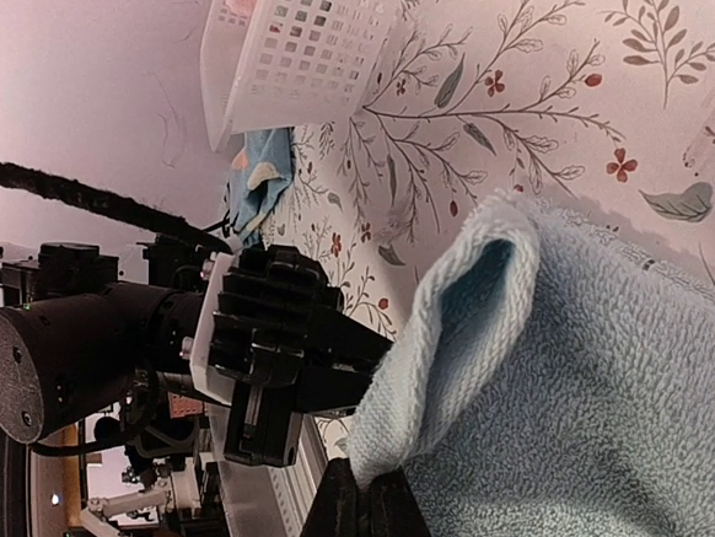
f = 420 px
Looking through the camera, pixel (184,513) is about 0.948 m away.
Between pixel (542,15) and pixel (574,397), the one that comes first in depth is pixel (574,397).
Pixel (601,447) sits 0.106 m from the camera.
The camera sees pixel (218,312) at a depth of 0.098 m.
